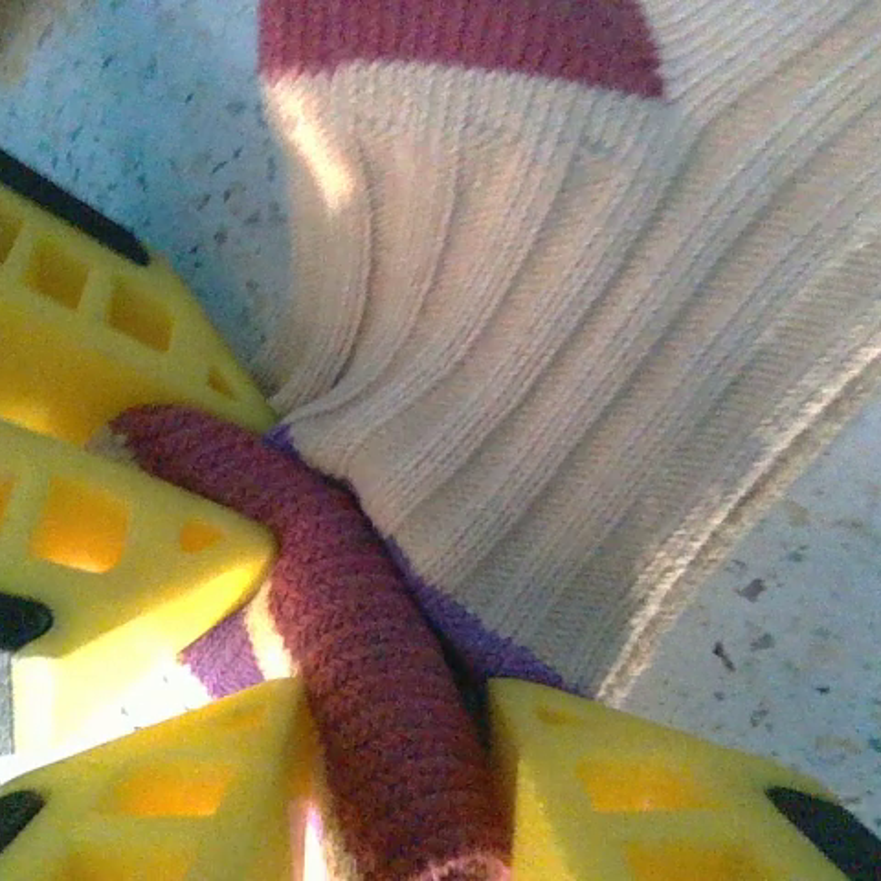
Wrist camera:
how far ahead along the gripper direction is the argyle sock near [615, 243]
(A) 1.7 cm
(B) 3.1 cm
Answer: A
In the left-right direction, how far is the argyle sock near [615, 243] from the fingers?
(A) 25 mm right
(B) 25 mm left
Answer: A
